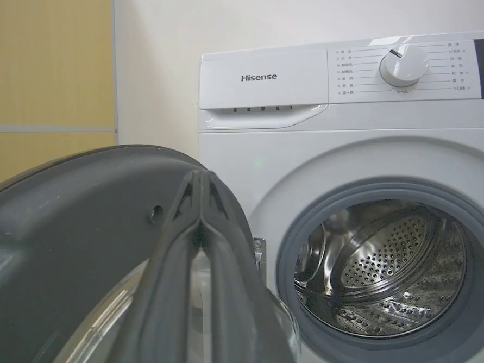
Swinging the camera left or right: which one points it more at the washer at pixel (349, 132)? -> right
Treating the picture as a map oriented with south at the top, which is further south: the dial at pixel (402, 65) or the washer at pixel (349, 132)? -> the dial
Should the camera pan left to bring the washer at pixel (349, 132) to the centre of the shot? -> no
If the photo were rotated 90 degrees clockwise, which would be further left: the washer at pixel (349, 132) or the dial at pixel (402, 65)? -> the washer
